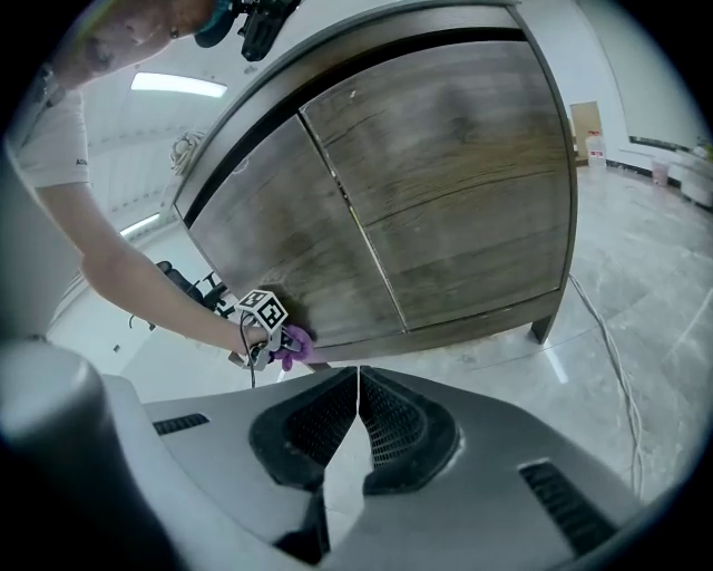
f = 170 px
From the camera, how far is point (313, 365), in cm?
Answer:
It's about 53.0 cm away.
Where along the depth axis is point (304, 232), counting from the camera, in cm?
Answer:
It's about 26.6 cm away.
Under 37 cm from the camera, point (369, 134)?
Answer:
Yes
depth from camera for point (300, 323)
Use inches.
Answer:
Looks like 15.9 in.
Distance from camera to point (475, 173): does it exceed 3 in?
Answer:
Yes
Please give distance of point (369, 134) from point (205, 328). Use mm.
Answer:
About 416 mm, straight-line.
